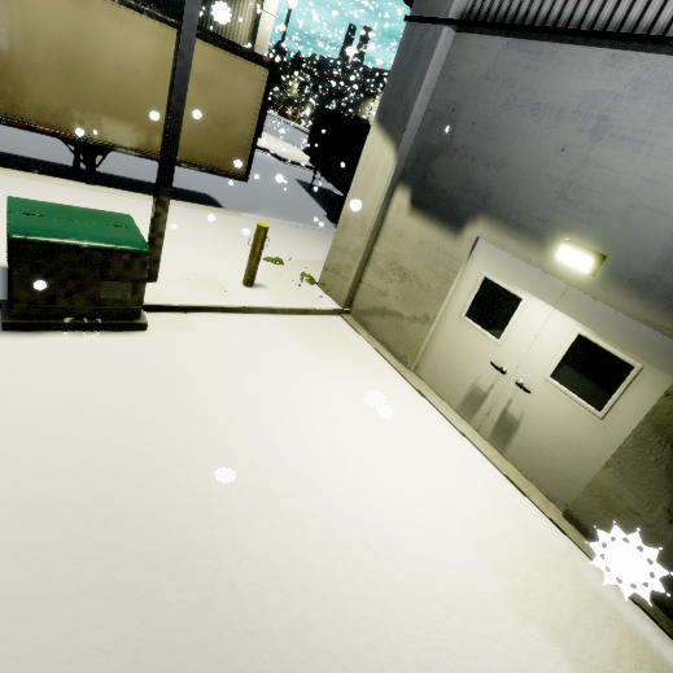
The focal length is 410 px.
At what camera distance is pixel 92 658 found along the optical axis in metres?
2.61

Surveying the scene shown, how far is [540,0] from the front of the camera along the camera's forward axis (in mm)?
5187

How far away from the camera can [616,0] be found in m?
4.51

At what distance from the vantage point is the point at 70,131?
8.53 metres

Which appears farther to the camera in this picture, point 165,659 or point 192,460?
point 192,460

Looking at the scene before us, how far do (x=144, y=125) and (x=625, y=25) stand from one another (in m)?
8.77

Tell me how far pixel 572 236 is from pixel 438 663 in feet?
15.2

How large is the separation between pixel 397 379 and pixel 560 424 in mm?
2502

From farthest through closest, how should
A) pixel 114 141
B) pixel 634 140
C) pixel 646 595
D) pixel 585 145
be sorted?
pixel 114 141 > pixel 585 145 > pixel 634 140 > pixel 646 595

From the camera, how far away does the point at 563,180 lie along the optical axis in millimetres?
5011

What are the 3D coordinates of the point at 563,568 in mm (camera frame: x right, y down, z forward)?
(2473, 2520, 4439)

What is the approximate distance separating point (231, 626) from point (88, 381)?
115 inches

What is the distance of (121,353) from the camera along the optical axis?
5137mm

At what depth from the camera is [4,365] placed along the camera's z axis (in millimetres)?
4393

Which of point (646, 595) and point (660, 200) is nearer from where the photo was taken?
point (646, 595)

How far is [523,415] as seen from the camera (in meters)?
5.58

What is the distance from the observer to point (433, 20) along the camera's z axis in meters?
6.21

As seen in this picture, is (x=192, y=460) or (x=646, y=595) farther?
(x=192, y=460)

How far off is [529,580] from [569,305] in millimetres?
3149

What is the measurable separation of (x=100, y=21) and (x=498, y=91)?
292 inches

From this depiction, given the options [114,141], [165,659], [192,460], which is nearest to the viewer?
[165,659]

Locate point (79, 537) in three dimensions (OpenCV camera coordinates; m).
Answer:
(-1.90, 1.49, 3.18)

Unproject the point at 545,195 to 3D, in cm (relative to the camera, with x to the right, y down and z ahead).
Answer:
(269, -181, 519)
